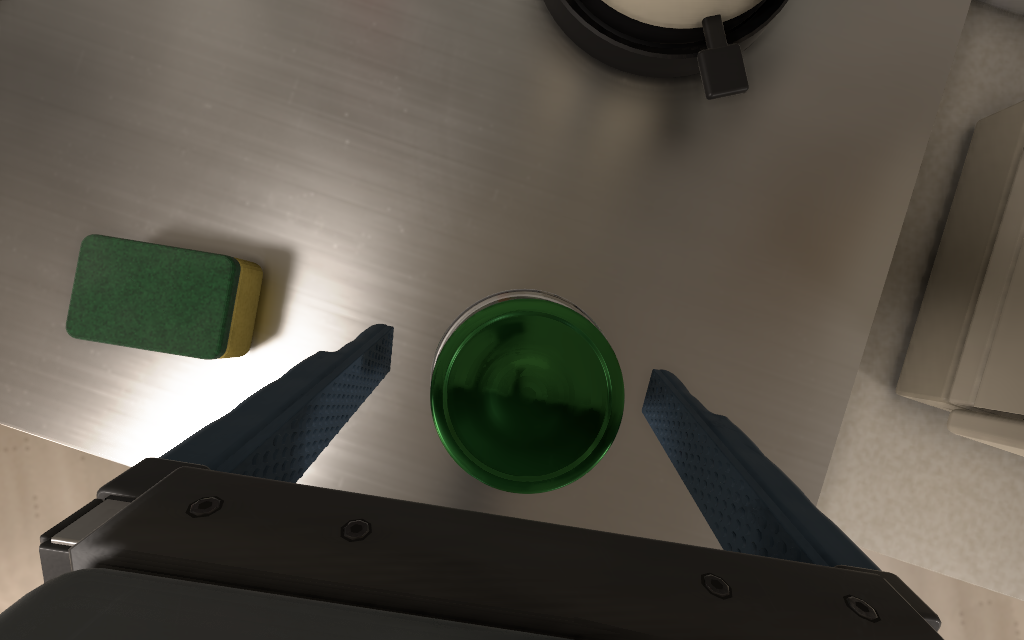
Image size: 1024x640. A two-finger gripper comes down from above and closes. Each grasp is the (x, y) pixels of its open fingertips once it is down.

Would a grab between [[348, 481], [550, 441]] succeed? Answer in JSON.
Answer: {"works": false, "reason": "finger_hits_object"}

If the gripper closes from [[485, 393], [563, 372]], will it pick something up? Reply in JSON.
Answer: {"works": false, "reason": "too_narrow"}

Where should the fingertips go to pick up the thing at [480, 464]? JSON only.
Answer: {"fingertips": [[422, 411], [625, 354]]}

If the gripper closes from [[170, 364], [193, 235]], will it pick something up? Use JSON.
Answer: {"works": true}

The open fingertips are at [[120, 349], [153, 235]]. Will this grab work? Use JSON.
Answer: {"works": true}

